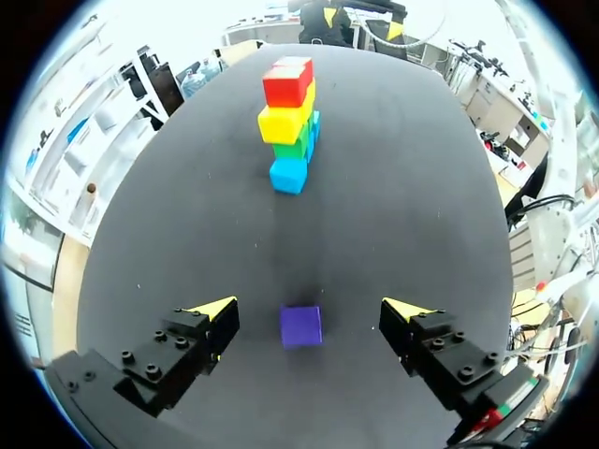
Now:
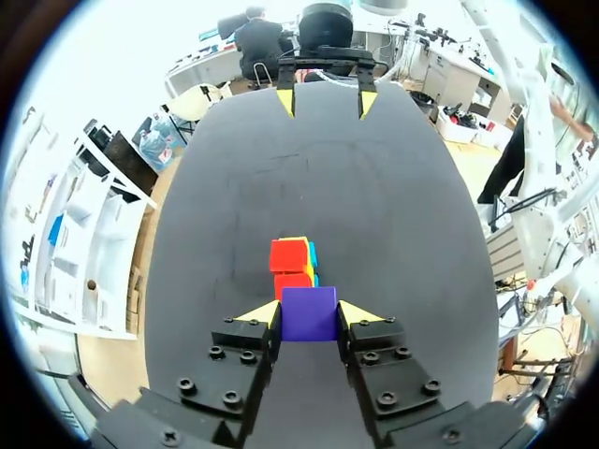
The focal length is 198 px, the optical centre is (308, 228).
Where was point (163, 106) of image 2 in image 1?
[216, 50]
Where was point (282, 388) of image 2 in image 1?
[218, 262]
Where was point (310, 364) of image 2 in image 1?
[268, 234]
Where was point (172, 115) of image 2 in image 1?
[222, 61]
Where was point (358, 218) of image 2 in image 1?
[372, 122]
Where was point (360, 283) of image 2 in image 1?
[360, 166]
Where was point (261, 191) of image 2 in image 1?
hidden
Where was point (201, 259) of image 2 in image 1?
[206, 125]
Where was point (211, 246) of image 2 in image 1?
[221, 117]
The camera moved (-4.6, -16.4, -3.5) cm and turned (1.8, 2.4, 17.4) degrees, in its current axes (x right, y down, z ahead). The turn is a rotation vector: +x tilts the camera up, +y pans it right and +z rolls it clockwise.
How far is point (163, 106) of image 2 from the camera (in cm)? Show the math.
Same point in image 1: (216, 50)
Lens distortion: too large to triangulate
Depth by eye ≈ 101.0 cm
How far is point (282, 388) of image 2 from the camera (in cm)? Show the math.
Same point in image 1: (218, 262)
Lens distortion: too large to triangulate
Depth by eye ≈ 21.4 cm
